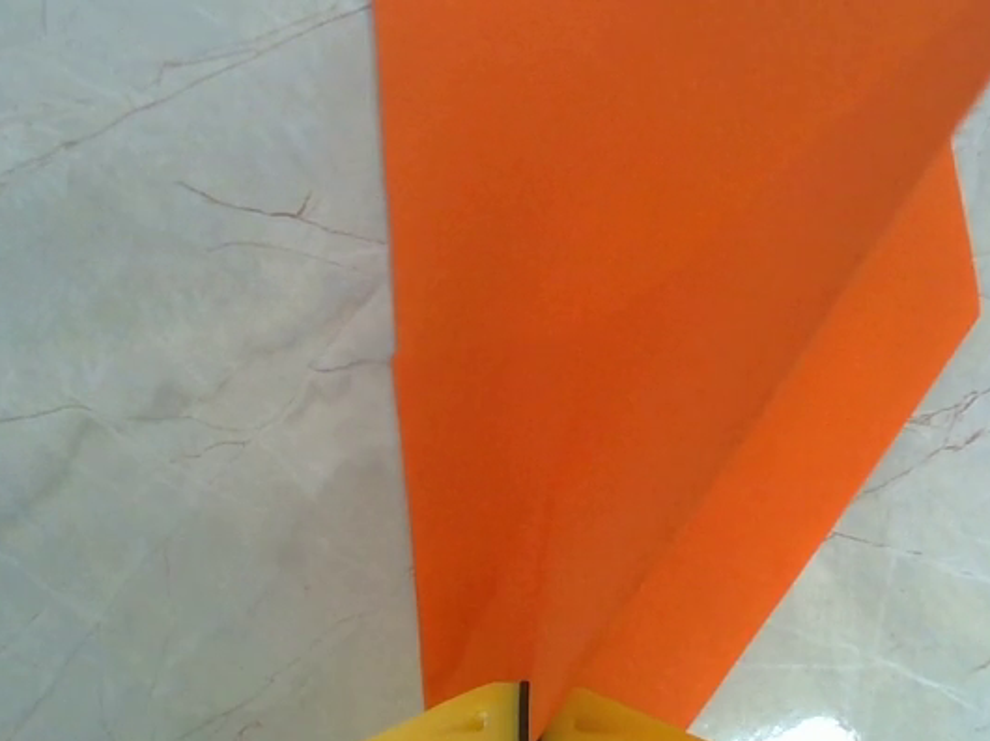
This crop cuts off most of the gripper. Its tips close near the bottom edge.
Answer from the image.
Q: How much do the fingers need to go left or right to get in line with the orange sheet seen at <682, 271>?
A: Right: 2.4 cm
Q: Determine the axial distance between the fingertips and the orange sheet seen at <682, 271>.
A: 4.6 cm
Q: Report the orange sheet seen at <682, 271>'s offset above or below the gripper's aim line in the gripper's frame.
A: Up: 4.8 cm
